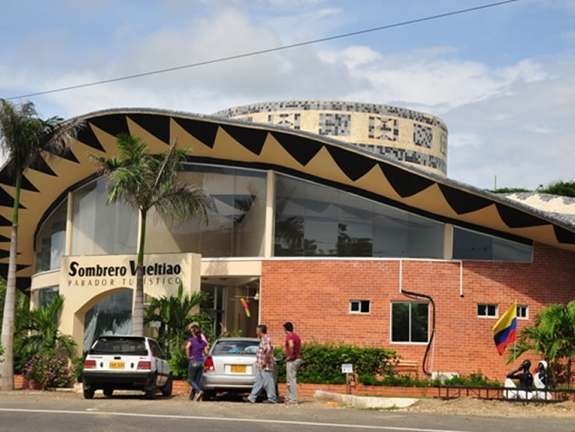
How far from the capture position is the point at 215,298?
32332 millimetres

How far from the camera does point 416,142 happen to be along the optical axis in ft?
139

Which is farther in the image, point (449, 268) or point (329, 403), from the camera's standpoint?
point (449, 268)

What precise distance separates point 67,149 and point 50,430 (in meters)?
17.3

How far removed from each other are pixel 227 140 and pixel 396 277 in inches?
255

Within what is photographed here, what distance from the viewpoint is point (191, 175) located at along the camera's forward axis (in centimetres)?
3123

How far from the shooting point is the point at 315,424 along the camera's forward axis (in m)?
14.0

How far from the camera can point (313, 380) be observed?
2623 centimetres

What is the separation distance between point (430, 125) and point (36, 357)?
70.4ft

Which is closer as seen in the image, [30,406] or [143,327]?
[30,406]

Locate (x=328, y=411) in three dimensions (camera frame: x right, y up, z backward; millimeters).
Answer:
(705, -3369, -17096)

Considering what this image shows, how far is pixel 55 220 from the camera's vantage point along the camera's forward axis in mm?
36732

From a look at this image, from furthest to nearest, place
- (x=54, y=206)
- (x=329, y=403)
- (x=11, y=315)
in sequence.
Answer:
(x=54, y=206) → (x=11, y=315) → (x=329, y=403)

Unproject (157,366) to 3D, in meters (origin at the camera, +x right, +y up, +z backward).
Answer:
(-2.88, -3.32, -21.98)

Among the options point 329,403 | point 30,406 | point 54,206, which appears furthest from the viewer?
point 54,206

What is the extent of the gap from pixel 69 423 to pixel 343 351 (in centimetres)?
1388

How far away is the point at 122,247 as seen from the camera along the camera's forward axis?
32.0 metres

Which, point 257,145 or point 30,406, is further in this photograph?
point 257,145

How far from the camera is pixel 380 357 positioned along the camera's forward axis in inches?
1045

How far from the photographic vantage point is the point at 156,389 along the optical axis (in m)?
22.6

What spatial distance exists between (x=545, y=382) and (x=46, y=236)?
21.8 metres

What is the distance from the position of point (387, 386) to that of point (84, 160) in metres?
13.3

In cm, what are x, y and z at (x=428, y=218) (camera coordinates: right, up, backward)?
(415, -8, -2900)
